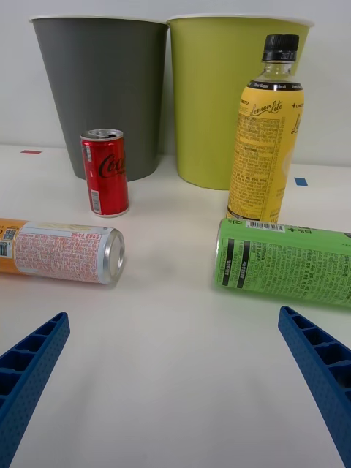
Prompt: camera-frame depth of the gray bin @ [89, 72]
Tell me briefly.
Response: The depth at the gray bin @ [89, 72] is 15.1 in.

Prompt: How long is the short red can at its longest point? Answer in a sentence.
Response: The longest side of the short red can is approximately 4.4 in.

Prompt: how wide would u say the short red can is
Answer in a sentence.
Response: The span of the short red can from edge to edge is 1.9 in.

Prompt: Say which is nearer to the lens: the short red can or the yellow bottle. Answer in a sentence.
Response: Checking the short red can against the yellow bottle, the one with less depth is the yellow bottle.

